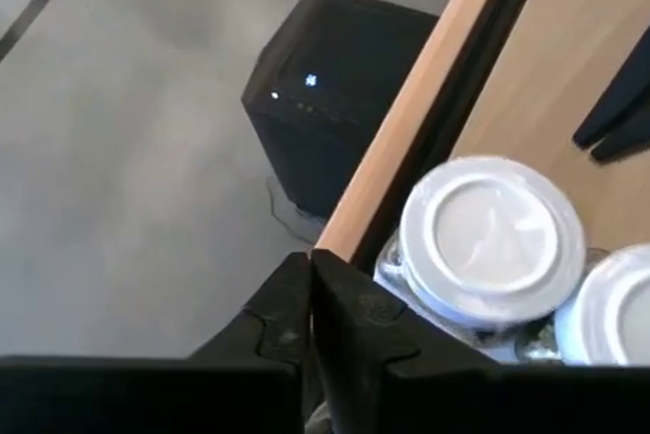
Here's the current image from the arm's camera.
Input: I'm about to grab the white lid at (491, 228). How wide is it?
(1) 43 mm (2) 23 mm
Output: 1
Input: Quick check: how far is the white-lidded jar at (631, 324) from the white lid at (491, 228)?
(1) 35 mm (2) 60 mm
Output: 1
